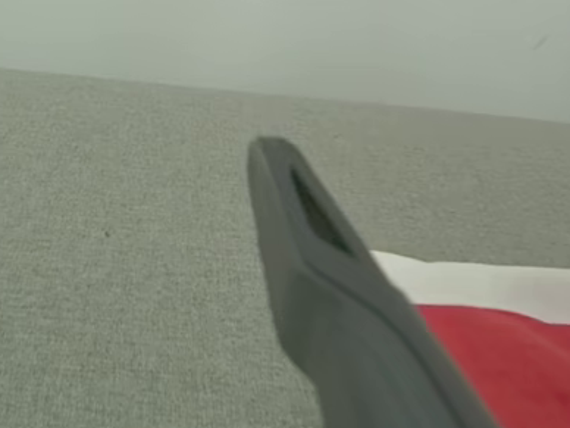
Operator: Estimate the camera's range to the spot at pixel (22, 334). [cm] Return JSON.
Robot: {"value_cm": 25.1}
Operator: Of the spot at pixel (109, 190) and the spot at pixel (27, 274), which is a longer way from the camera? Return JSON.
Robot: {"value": "spot at pixel (109, 190)"}
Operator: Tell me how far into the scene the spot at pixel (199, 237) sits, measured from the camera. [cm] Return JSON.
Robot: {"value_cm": 31.1}
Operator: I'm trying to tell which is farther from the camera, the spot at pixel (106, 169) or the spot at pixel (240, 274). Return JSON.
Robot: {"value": "spot at pixel (106, 169)"}
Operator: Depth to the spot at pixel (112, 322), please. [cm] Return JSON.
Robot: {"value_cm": 26.4}
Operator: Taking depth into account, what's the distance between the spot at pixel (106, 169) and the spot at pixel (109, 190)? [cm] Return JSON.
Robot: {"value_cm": 1.9}
